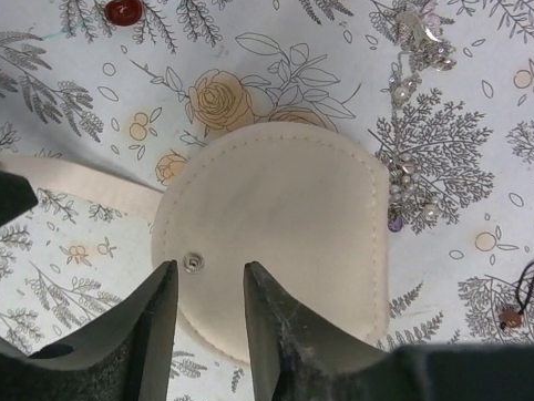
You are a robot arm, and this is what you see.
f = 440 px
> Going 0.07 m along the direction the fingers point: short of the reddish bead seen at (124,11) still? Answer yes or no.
yes
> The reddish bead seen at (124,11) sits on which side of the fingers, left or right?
left
